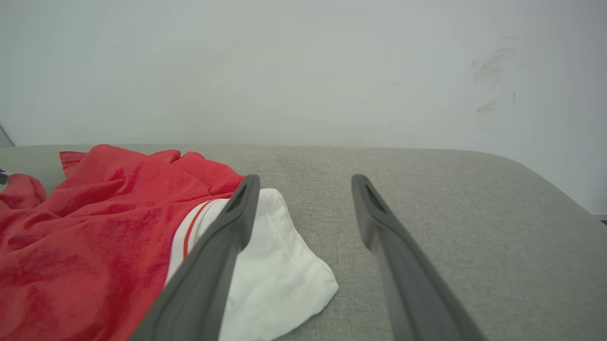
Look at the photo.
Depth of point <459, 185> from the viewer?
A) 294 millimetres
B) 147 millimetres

A)

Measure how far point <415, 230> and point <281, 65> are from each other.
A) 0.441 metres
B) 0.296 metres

A)

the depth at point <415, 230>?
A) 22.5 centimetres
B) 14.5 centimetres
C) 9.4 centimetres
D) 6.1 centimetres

A)

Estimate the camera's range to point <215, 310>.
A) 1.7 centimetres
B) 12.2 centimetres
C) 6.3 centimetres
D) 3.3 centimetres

C)

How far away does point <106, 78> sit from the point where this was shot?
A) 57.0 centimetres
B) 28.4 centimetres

A)

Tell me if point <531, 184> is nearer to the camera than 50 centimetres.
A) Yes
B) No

A)

